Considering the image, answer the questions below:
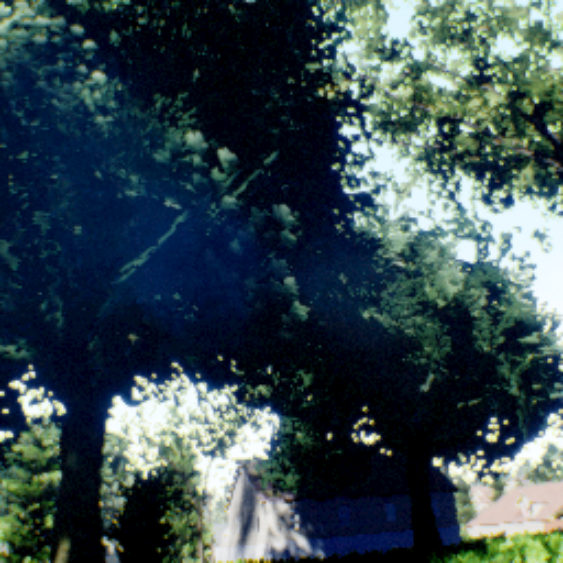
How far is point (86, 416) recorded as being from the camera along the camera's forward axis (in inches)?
1122

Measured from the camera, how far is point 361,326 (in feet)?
155

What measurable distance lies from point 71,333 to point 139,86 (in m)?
7.86

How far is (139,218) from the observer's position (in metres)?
19.0

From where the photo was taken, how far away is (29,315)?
22.2 meters

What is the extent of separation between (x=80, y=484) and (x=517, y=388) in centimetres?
3576

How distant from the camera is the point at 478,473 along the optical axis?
56878mm

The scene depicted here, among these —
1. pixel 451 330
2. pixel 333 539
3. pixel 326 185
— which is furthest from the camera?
pixel 333 539

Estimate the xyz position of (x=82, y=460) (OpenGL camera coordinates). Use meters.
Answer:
(-7.85, -7.05, -27.86)

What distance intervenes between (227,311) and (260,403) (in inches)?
1663

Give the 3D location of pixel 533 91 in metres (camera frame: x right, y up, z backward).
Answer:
(7.32, 5.55, -20.40)

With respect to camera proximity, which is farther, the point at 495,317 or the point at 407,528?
the point at 407,528

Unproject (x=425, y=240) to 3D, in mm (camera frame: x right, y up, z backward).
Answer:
(9867, 2829, -48128)

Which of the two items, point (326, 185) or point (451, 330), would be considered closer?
point (326, 185)

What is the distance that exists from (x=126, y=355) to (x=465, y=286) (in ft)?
108

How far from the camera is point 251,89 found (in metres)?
22.3

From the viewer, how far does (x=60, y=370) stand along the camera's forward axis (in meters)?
21.2

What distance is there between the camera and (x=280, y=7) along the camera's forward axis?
20870mm

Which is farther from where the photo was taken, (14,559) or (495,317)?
(14,559)

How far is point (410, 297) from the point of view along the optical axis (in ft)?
156

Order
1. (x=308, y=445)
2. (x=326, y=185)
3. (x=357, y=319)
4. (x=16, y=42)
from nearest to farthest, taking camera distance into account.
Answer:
(x=16, y=42) < (x=326, y=185) < (x=357, y=319) < (x=308, y=445)

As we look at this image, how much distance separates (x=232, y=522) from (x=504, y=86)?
5731cm

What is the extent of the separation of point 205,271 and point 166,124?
4381 millimetres
